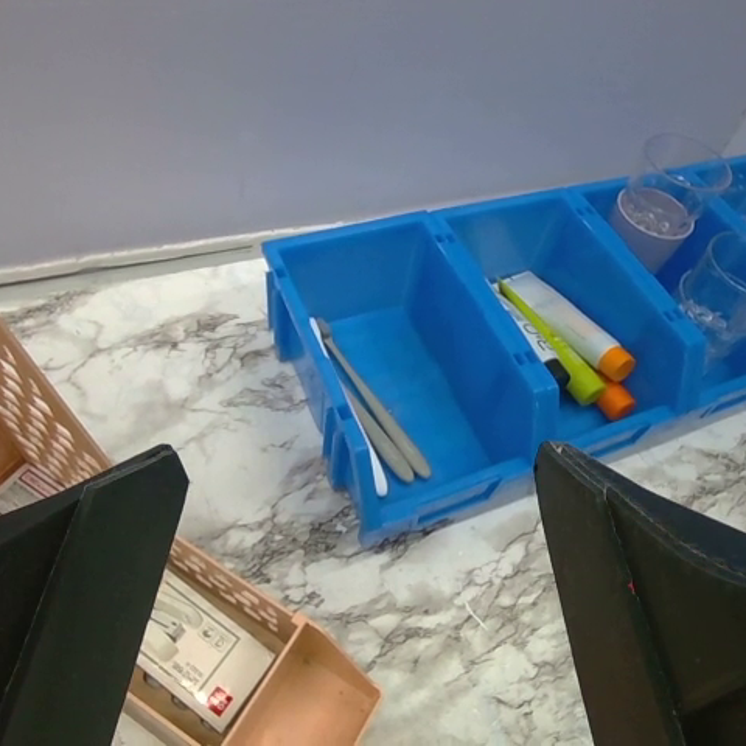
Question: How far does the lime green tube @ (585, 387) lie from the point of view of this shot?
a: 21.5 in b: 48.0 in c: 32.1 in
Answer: a

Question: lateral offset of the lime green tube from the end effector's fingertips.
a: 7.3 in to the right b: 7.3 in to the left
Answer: a

